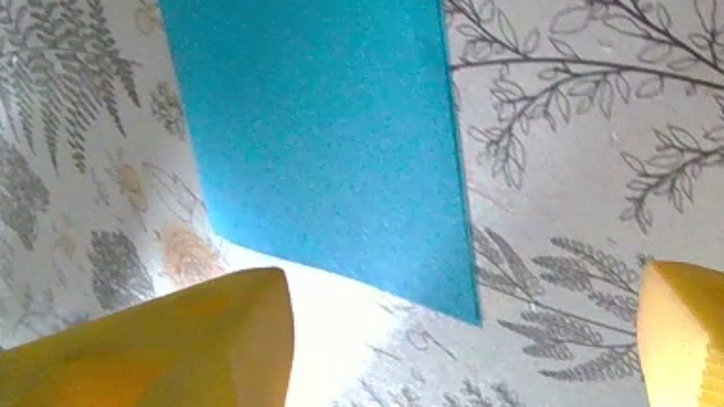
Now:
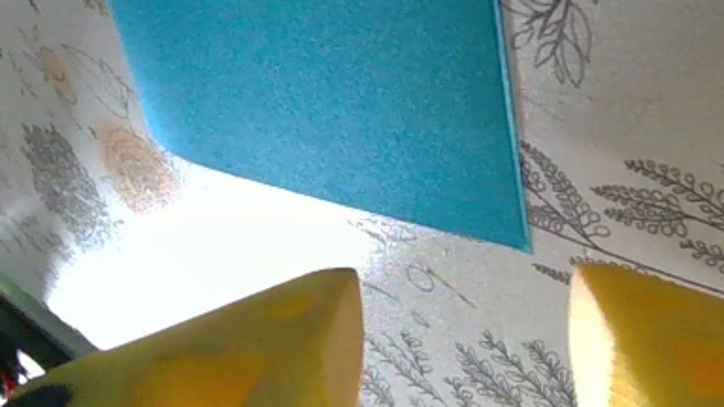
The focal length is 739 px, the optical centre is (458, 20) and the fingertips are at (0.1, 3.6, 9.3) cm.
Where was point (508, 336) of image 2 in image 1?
[481, 381]
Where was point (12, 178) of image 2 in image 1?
[71, 279]
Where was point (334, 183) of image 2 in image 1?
[357, 262]
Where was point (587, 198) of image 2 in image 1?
[529, 267]
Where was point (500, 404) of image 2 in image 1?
out of view
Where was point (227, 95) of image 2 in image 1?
[275, 180]
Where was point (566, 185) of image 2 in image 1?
[515, 258]
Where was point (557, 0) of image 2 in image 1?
[503, 133]
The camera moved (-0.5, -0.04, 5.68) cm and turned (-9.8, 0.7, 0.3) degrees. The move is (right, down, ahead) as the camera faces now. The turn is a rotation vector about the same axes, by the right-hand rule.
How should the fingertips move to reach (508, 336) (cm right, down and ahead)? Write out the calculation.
In image 1: (481, 381)
Lens distortion: small
Corrected for the turn = (481, 381) rotated by (9.8, -0.7, -0.3) degrees = (472, 235)
Parallax in y = 235 − 336 = -101 px
Pixels from centre = 235 − 20 = 215 px
Depth = (focal length × move down − pixels from centre × move ahead) ÷ parallax = (739 × (-0.04) − 215 × 5.68) ÷ (-101) = (-29.56 − 1221.2) ÷ (-101) = -1250.76 ÷ (-101) = 12.4 cm
Right of the camera = (x − centre x) × depth ÷ focal length = (508 − 458) × 12.4 ÷ 739 = 0.8 cm
Down from the camera = (y − centre y) × depth ÷ focal length = (336 − 20) × 12.4 ÷ 739 = 5.3 cm
From the fingertips = (right, down, depth) − fingertips = (0.8, 5.3, 12.4) − (0.1, 3.6, 9.3) = (0.7, 1.7, 3.1) cm
If I closed now, would that point be between the fingertips? no
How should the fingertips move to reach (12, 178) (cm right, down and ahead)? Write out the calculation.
In image 1: (71, 279)
Lens distortion: small
Corrected for the turn = (71, 279) rotated by (9.8, -0.7, -0.3) degrees = (78, 147)
Parallax in x = 78 − 12 = 66 px
Pixels from centre = 78 − 458 = -380 px
Depth = (focal length × move right − pixels from centre × move ahead) ÷ parallax = (739 × (-0.5) − (-380) × 5.68) ÷ 66 = (-369.5 − (-2158.4)) ÷ 66 = 1788.9 ÷ 66 = 27.1 cm
Right of the camera ≈ -16.6 cm
Down from the camera ≈ 5.9 cm
From the fingertips = (right, down, depth) − fingertips = (-16.6, 5.9, 27.1) − (0.1, 3.6, 9.3) = (-16.7, 2.3, 17.8) cm
If I closed now, would that point be between the fingertips? no
